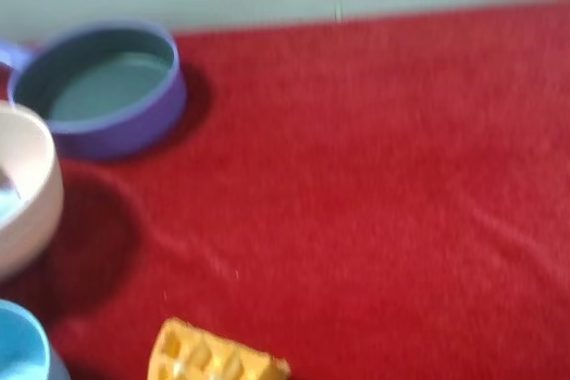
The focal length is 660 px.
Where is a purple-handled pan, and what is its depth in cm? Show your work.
Pixel: (104, 84)
Endpoints: (25, 105), (182, 77)
Size in pixels = sqrt((182 - 25)^2 + (105 - 77)^2) = 159 px
True size ≈ 14.3 cm
Distance from the camera = focal length * true size / size in pixels = 660 * 14.3 / 159 = 59.4 cm
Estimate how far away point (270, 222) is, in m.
0.502
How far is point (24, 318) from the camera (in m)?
0.400
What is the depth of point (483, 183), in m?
0.511
